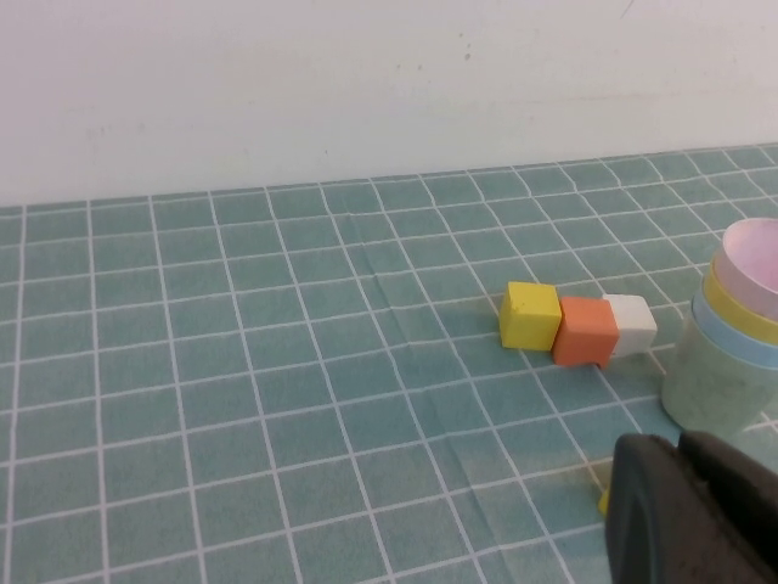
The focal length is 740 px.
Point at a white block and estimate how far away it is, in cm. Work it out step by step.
Position in the image: (636, 323)
Edge pixels: (627, 294), (637, 352)
Span in the image = √((637 - 627)² + (352 - 294)²) = 59 px
Actual span ≈ 4.3 cm
Depth = focal length · actual span / span in the image = 740 · 4.3 / 59 = 53.9 cm
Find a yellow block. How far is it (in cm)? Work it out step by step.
Position in the image: (530, 313)
Edge pixels: (530, 284), (530, 349)
Span in the image = 349 - 284 = 65 px
Actual span ≈ 4.8 cm
Depth = focal length · actual span / span in the image = 740 · 4.8 / 65 = 54.6 cm
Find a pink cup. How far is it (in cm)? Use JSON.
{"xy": [747, 258], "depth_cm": 42.1}
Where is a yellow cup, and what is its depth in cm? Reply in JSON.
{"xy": [747, 325], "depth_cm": 42.1}
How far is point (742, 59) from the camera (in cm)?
74.5
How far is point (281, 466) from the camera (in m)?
0.447
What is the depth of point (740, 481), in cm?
9.6
